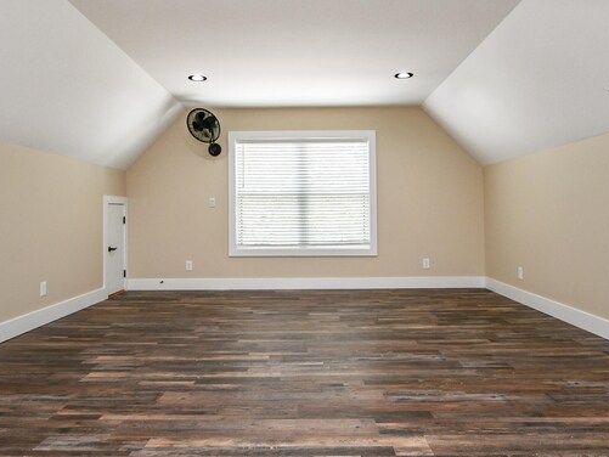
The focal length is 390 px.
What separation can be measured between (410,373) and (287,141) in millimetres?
3737

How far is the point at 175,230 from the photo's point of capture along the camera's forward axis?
5369 mm

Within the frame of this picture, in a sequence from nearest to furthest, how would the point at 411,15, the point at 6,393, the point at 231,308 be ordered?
the point at 6,393, the point at 411,15, the point at 231,308

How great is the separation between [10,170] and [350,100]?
370 cm

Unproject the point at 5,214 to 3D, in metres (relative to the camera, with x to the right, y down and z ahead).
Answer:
(-2.52, -0.12, 3.24)

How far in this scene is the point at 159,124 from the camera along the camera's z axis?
5039 mm

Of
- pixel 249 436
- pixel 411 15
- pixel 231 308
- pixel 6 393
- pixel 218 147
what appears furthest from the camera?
pixel 218 147

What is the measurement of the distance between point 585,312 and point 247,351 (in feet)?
9.64

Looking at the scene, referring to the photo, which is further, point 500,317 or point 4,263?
point 500,317

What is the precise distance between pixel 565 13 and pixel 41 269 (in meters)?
4.72

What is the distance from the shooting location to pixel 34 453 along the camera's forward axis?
1.65 m

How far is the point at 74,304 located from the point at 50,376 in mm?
1954

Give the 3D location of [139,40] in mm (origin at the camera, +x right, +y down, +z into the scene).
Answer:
(-1377, -1563, 3219)

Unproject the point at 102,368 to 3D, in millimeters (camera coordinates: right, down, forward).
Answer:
(-1353, 941, 2591)

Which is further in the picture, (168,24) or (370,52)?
(370,52)

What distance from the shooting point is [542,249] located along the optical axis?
4.07 m

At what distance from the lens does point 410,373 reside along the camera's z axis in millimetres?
2468

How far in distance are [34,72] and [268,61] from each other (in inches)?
74.4

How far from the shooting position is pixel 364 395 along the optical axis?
2.17 m

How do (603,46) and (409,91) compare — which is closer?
(603,46)

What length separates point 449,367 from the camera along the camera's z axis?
2.57 metres

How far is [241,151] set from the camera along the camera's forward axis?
5411mm

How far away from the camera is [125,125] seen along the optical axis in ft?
14.5
